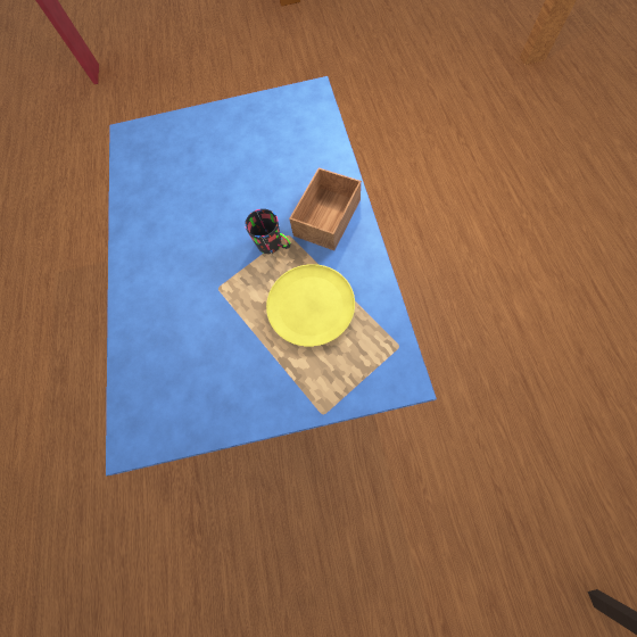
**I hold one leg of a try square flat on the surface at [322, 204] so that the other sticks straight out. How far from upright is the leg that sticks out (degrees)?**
0 degrees

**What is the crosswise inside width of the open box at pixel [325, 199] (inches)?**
5.1 inches

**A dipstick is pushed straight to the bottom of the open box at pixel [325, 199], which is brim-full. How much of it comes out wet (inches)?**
3.2 inches

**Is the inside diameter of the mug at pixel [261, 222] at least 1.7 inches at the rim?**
yes

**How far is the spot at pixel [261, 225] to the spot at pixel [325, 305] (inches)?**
12.5 inches

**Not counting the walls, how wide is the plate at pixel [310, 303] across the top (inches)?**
9.5 inches

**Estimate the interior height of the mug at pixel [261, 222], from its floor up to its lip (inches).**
3.9 inches

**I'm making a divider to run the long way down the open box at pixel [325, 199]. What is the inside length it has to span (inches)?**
7.5 inches

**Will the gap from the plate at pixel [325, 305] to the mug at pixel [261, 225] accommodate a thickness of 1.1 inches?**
yes

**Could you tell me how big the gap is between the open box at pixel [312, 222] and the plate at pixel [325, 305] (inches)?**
2.6 inches

